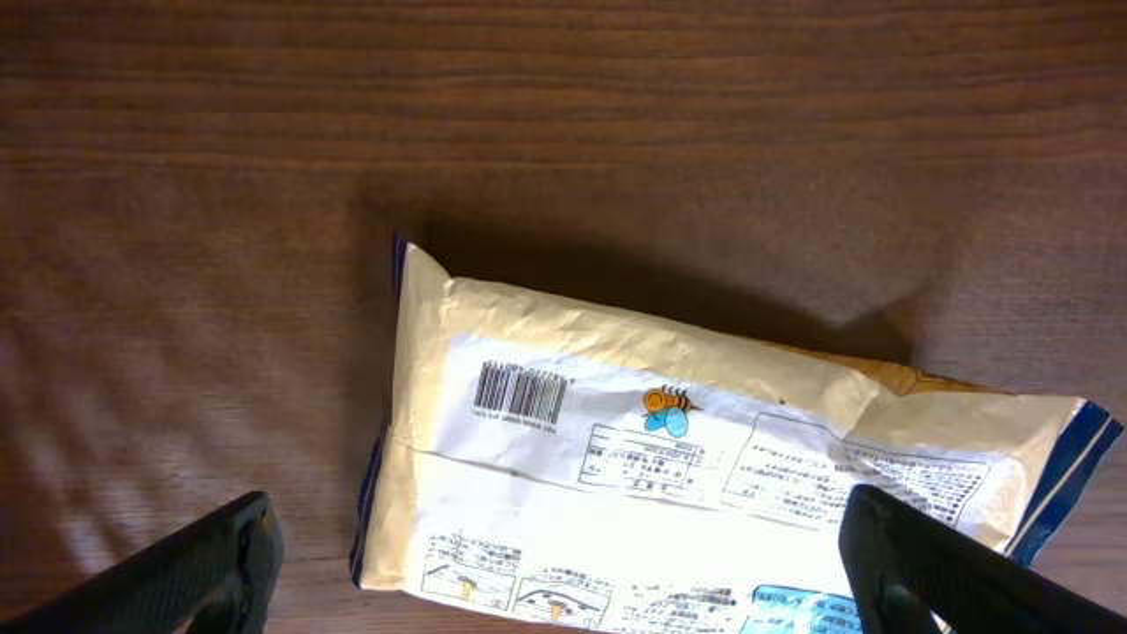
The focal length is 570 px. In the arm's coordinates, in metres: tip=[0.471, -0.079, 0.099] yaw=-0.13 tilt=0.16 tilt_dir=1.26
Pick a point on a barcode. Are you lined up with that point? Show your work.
Barcode: pixel (518, 390)
Where the gripper would land: (556, 363)
Gap right in the picture ≈ -0.011 m
Gap up in the picture ≈ -0.008 m
Picture right, in the arm's axes = (cos(yaw), sin(yaw)) = (cos(-0.13), sin(-0.13)) = (0.992, -0.130)
Picture up, in the arm's axes = (-sin(yaw), cos(yaw)) = (0.130, 0.992)
Move = gap right · picture right + gap up · picture up = -0.011 · (0.992, -0.130) + (-0.008) · (0.130, 0.992) = (-0.012, -0.007) m
New position = tip + move = (0.471, -0.079) + (-0.012, -0.007) = (0.459, -0.086) m
Distance to move = √((-0.012)² + (-0.007)²) = 0.014 m
Lined up (within 0.02 m)? 0.014 < 0.02, so yes
